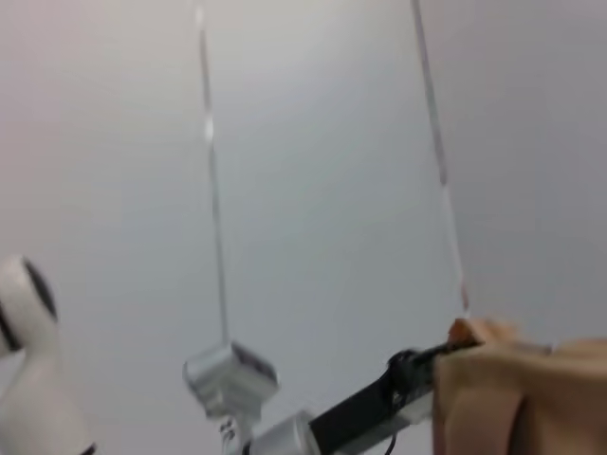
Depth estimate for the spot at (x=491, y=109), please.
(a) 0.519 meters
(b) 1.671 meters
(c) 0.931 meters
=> (c)
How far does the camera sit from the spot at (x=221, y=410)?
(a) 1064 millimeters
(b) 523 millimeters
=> (b)
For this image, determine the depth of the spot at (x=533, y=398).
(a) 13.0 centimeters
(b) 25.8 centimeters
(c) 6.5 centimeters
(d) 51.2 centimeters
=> (b)
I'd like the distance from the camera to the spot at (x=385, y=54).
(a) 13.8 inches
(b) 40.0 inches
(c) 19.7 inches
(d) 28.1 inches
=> (b)
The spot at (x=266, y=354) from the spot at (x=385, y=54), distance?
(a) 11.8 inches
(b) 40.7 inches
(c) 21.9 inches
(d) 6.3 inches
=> (c)
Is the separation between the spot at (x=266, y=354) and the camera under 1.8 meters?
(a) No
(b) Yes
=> (b)
